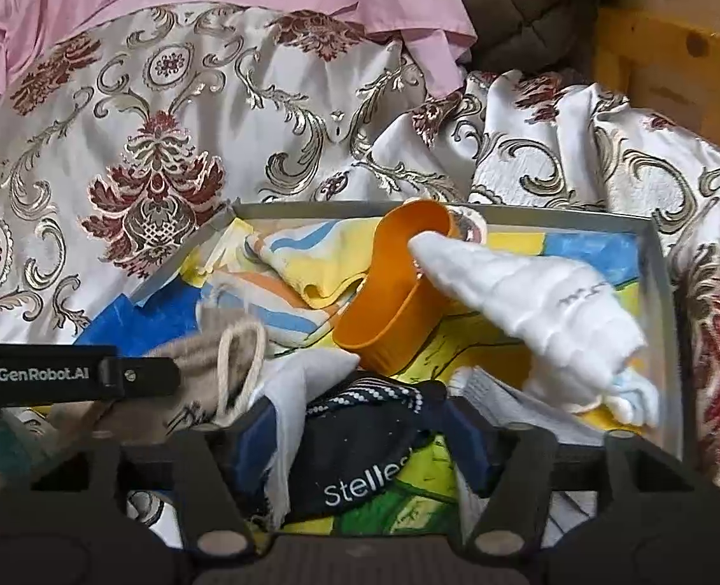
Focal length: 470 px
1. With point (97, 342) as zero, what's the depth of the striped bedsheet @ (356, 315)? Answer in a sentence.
I can't find the striped bedsheet in this picture.
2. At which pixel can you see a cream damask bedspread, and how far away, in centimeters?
(114, 156), 43.7 centimeters
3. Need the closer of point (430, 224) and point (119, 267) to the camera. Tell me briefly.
Point (430, 224).
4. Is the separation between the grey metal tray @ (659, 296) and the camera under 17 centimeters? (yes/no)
No
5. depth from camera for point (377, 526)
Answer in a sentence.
The camera is 18.9 centimeters from point (377, 526).
